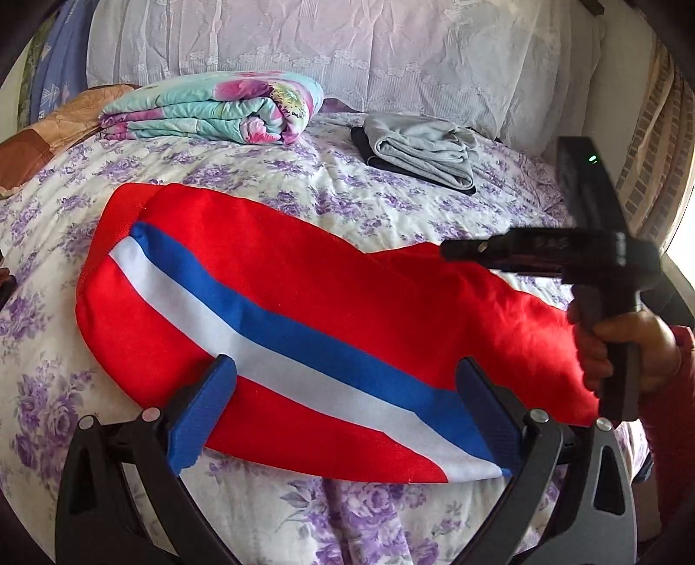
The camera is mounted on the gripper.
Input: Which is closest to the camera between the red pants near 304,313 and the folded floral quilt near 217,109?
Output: The red pants, by the look of it.
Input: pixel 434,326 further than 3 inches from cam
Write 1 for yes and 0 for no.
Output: 1
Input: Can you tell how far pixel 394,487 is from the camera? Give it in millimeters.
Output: About 97 millimeters.
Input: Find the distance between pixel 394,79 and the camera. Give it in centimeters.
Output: About 61.2 centimeters.
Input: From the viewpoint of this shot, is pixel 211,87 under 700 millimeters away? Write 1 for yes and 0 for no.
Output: 1
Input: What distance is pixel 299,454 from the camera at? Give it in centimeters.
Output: 8.7 centimeters.
